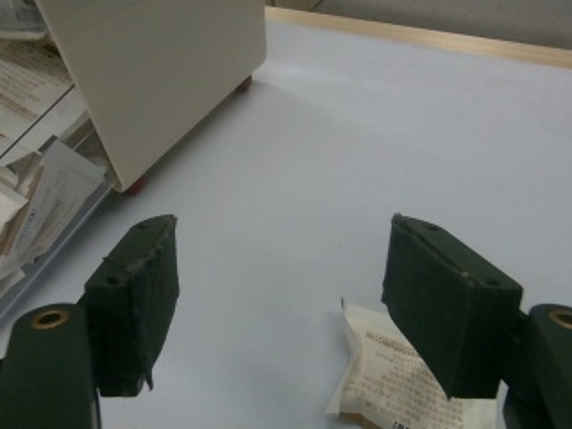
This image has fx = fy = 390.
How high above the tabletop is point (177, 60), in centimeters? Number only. 6.3
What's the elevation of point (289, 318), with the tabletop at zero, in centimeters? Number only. 0.0
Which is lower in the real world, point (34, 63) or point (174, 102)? point (174, 102)
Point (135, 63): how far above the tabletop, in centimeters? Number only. 7.6
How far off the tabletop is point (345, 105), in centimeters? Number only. 0.0
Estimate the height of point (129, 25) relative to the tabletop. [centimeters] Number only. 9.2
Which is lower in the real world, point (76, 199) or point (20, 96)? point (76, 199)
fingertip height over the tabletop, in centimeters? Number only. 7.6
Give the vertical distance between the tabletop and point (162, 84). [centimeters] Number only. 5.7
